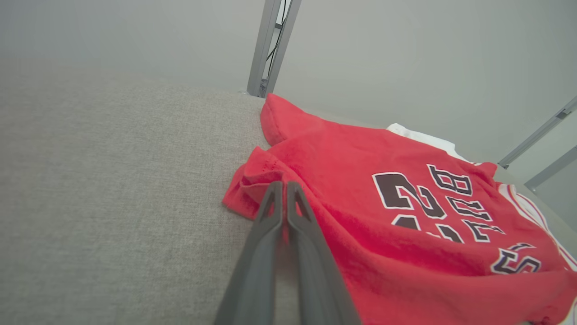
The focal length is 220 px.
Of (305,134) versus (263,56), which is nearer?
(305,134)

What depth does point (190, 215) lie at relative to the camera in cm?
13.6

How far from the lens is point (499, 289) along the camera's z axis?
129 millimetres

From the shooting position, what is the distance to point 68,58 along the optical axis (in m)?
0.459

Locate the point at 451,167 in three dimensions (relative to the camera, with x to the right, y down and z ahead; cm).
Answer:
(19.4, -0.6, 26.0)

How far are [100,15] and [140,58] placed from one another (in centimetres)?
9.9

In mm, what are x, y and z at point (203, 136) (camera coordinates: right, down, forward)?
(-74, -31, 195)

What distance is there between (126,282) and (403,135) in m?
0.352

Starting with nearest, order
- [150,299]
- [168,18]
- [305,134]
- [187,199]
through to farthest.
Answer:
1. [150,299]
2. [187,199]
3. [305,134]
4. [168,18]

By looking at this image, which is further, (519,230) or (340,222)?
(519,230)

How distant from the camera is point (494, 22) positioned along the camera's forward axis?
20.14 inches

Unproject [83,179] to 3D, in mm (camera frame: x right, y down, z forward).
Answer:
(-125, 5, 131)

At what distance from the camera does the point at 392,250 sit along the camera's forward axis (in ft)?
0.494

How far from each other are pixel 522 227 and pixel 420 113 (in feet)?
1.766

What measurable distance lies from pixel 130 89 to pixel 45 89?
66 millimetres

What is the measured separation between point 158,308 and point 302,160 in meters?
0.125

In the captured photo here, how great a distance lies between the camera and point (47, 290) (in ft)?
0.295

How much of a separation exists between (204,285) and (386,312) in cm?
9.9

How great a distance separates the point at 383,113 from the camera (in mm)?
674

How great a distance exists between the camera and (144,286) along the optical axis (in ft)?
0.339

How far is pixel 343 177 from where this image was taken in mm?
209

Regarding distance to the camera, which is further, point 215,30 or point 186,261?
point 215,30

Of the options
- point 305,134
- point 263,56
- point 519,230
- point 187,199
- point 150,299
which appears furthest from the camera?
point 263,56
